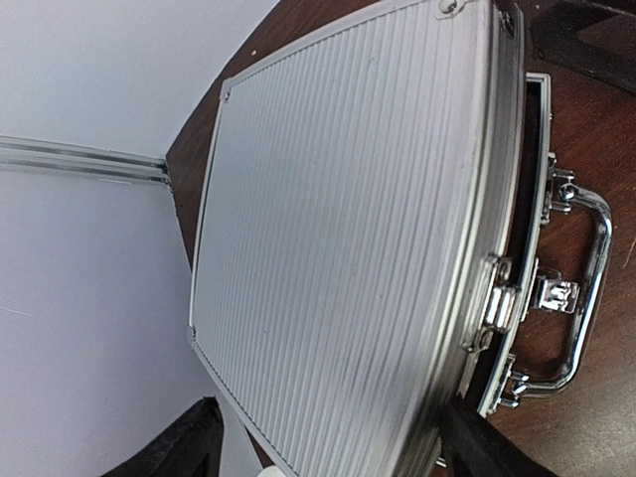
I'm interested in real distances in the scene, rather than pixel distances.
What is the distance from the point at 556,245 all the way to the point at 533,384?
72 mm

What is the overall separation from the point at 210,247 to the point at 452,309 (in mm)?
166

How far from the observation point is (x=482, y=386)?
0.427ft

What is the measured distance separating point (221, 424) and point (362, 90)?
122mm

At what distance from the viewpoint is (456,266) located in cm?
7.7

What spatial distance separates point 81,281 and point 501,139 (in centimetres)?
41.0

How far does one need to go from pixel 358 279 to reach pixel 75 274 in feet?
1.199

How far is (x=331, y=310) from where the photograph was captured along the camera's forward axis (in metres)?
0.112

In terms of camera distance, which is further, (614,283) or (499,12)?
(614,283)

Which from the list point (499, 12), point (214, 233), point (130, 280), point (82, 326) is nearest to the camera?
point (499, 12)

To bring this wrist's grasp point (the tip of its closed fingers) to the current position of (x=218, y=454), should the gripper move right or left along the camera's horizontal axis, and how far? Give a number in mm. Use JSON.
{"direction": "left", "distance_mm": 35}

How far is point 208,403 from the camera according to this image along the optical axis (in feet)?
0.286

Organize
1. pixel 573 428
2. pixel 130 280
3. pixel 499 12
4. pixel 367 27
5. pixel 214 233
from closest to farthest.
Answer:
pixel 499 12 → pixel 367 27 → pixel 573 428 → pixel 214 233 → pixel 130 280

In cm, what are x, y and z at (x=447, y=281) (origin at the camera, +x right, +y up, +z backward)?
(2.9, -0.8, -7.8)

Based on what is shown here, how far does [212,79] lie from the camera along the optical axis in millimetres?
367

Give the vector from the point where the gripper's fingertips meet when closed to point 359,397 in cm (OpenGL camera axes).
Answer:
(0.9, 0.5, -0.4)

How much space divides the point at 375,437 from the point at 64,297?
0.363 m

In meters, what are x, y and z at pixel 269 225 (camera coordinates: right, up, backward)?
(-0.026, 0.010, -0.147)

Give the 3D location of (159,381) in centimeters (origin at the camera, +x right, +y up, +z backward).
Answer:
(-18.9, -15.0, -32.4)

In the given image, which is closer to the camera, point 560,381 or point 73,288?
point 560,381

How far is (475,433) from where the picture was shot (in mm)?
69

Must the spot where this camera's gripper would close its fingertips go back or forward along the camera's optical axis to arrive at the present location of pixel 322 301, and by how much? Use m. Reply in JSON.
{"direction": "forward", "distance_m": 0.022}

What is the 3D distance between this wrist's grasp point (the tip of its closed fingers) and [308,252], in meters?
0.060

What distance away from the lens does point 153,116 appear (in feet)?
1.247

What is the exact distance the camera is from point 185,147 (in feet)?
1.254

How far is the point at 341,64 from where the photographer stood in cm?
11.7

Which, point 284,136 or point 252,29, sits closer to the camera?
point 284,136
